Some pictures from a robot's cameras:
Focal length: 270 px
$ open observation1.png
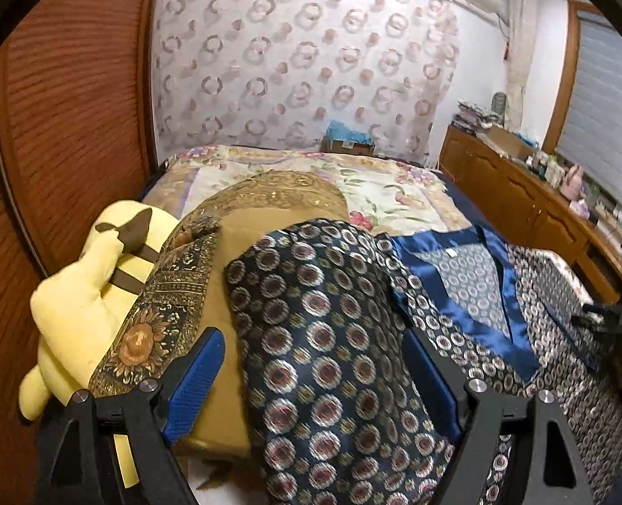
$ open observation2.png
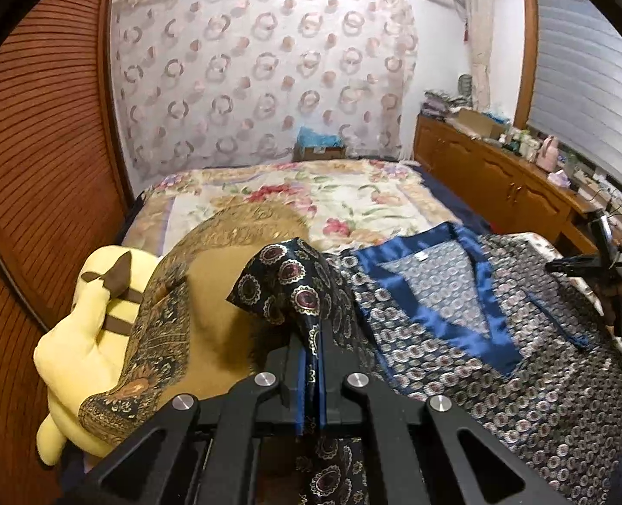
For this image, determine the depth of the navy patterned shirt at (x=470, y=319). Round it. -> About 0.26 meters.
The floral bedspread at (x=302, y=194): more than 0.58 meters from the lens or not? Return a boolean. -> True
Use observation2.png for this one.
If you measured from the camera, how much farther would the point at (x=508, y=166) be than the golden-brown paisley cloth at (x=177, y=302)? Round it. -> About 0.99 meters.
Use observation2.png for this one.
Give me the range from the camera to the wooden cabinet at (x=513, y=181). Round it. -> About 1.17 meters.
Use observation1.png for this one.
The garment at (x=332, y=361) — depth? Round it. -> About 0.12 meters.
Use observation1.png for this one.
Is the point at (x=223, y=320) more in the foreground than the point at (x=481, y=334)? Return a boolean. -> True
